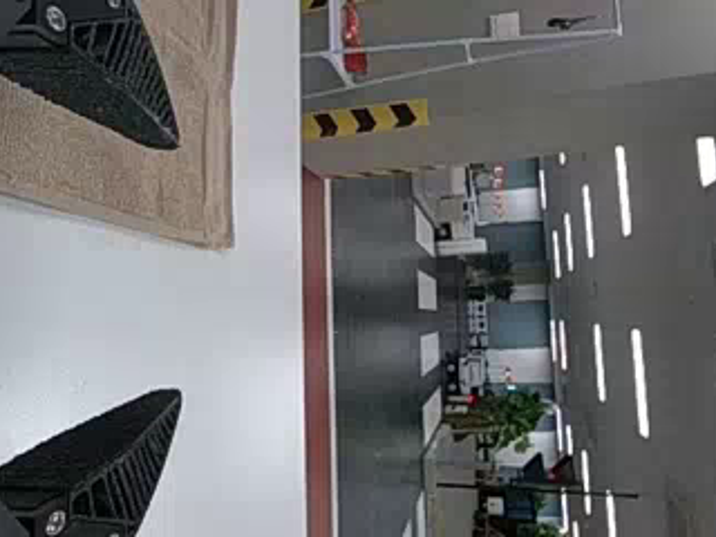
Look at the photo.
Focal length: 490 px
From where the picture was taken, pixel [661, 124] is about 7.7 feet away.
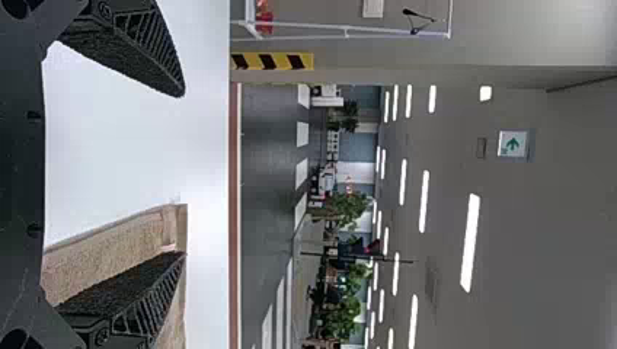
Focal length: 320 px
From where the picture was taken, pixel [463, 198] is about 14.4 feet away.
